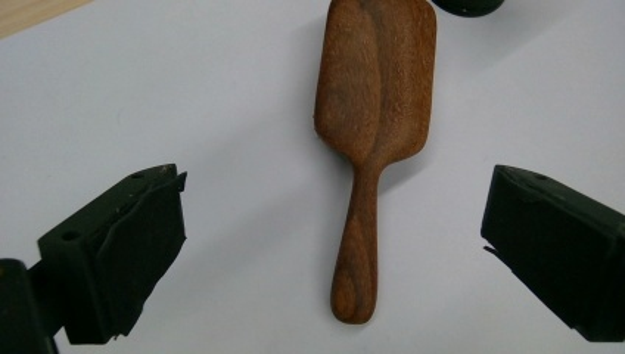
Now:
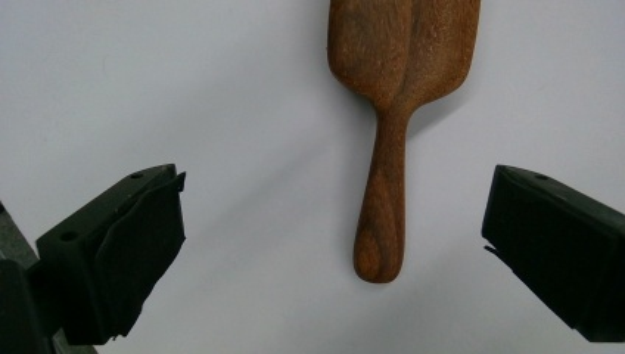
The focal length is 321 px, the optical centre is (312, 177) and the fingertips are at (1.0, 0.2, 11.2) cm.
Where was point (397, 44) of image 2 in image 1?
[370, 114]
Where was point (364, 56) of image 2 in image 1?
[344, 122]
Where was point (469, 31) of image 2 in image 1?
[425, 109]
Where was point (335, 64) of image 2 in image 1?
[320, 127]
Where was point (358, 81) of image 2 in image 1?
[339, 141]
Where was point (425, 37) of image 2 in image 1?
[391, 111]
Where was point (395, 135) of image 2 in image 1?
[368, 187]
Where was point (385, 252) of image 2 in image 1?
[360, 291]
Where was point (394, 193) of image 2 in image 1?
[368, 237]
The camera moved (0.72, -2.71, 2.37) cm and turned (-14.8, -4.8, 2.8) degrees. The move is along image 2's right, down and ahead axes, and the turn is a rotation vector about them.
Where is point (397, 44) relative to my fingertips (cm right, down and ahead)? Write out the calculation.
Match in image 1: (370, 114)
Lens distortion: small
With the camera's turn undone = (370, 114) rotated by (14.8, 4.8, -2.8) degrees = (400, 15)
Disparity in y = 15 - 44 = -29 px
Pixels from centre = 15 - 177 = -162 px
Depth = (focal length * move down - pixels from centre * move ahead) / disparity = (321 * (-2.71) - (-162) * 2.37) / (-29) = (-869.91 - (-383.94)) / (-29) = -485.97 / (-29) = 16.8 cm
Right of the camera = (x - centre x) * depth / focal length = (397 - 312) * 16.8 / 321 = 4.4 cm
Down from the camera = (y - centre y) * depth / focal length = (44 - 177) * 16.8 / 321 = -7.0 cm
Offset = (right, down, depth) - fingertips = (4.4, -7.0, 16.8) - (1.0, 0.2, 11.2) = (3.4, -7.2, 5.6) cm
If I closed now, would that point be between the fingertips? no
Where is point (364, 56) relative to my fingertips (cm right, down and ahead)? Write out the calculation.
Match in image 1: (344, 122)
Lens distortion: small
With the camera's turn undone = (344, 122) rotated by (14.8, 4.8, -2.8) degrees = (370, 27)
Disparity in y = 27 - 56 = -29 px
Pixels from centre = 27 - 177 = -150 px
Depth = (focal length * move down - pixels from centre * move ahead) / disparity = (321 * (-2.71) - (-150) * 2.37) / (-29) = (-869.91 - (-355.5)) / (-29) = -514.41 / (-29) = 17.7 cm
Right of the camera = (x - centre x) * depth / focal length = (364 - 312) * 17.7 / 321 = 2.9 cm
Down from the camera = (y - centre y) * depth / focal length = (56 - 177) * 17.7 / 321 = -6.7 cm
Offset = (right, down, depth) - fingertips = (2.9, -6.7, 17.7) - (1.0, 0.2, 11.2) = (1.9, -6.9, 6.5) cm
If I closed now, would that point be between the fingertips? no
